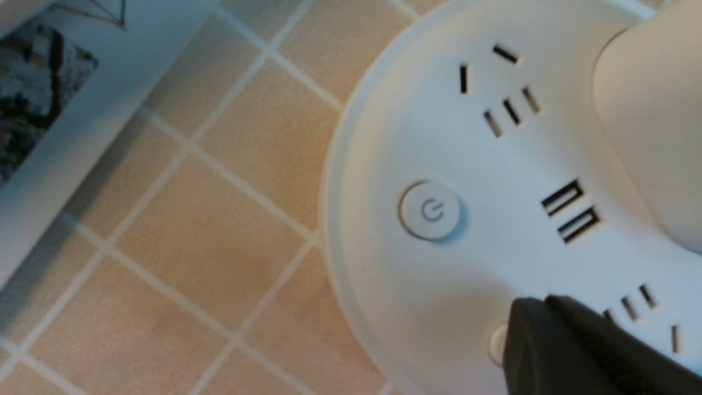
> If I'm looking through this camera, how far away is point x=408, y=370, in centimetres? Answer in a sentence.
Seen from the camera, point x=408, y=370 lies at a depth of 13.1cm.
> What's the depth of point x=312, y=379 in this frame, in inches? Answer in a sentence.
From the lens, point x=312, y=379 is about 6.1in away.
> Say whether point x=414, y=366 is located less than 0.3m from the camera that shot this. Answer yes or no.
Yes
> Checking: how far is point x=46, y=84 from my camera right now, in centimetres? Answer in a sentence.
From the lens, point x=46, y=84 is about 14.6cm away.
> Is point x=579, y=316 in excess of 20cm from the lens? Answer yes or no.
No
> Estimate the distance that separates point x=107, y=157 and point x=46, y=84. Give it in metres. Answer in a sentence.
Point x=107, y=157 and point x=46, y=84 sit about 0.027m from each other.
